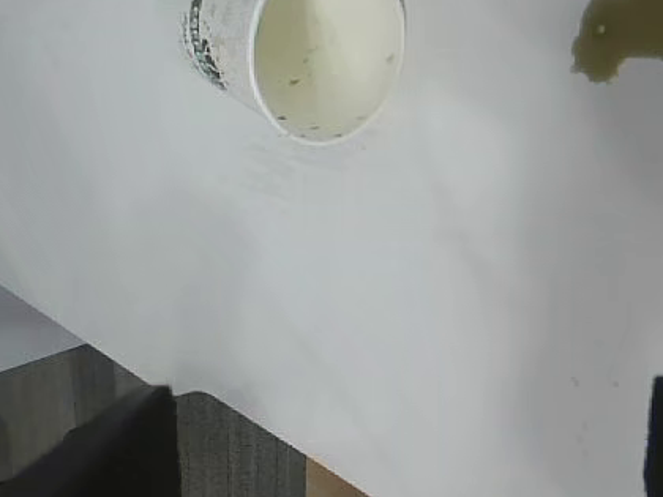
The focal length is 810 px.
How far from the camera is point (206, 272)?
51.3 centimetres

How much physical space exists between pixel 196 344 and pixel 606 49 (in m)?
0.330

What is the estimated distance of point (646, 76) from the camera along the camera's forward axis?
29.7 centimetres

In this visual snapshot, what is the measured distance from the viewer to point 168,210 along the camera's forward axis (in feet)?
1.737

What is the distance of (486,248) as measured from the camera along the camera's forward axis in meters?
0.366

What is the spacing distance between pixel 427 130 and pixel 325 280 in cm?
10.9

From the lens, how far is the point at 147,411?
111 mm

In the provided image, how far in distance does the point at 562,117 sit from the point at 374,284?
13.8 centimetres

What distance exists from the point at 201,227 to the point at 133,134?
8.5 cm

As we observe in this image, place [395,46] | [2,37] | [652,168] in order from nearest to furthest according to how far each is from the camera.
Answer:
[652,168], [395,46], [2,37]

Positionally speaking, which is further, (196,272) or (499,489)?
(196,272)

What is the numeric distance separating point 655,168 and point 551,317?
0.269 ft

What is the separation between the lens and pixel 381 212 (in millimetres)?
407

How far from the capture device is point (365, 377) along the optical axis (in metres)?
0.434

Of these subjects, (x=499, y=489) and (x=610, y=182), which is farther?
(x=499, y=489)

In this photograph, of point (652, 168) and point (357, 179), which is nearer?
point (652, 168)

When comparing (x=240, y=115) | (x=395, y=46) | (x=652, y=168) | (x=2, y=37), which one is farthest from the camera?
(x=2, y=37)

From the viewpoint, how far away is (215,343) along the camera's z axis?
520 millimetres

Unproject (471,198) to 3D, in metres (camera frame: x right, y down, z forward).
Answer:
(0.064, -0.023, 0.367)

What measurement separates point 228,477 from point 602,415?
179.5cm

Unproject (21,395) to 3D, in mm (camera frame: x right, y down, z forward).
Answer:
(-974, 463, 2679)

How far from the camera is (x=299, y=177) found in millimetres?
444

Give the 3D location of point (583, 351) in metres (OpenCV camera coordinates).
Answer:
(0.108, 0.044, 0.342)
